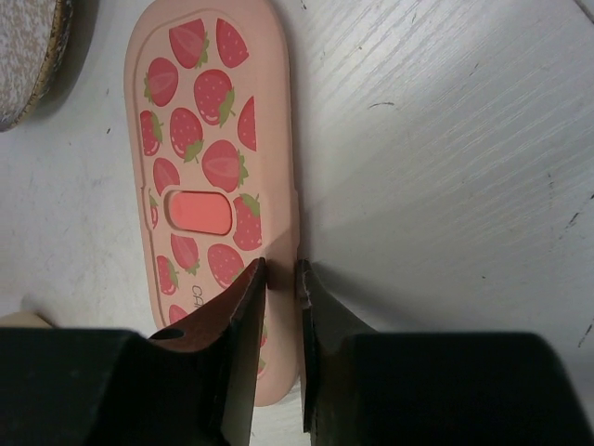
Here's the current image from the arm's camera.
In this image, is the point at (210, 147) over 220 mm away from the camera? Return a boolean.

False

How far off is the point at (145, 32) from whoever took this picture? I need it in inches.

6.5 in.

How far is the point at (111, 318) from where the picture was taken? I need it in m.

0.259 m.

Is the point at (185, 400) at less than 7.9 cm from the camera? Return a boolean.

True

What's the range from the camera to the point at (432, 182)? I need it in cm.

11.6 cm.

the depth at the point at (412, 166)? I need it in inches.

4.7 in.

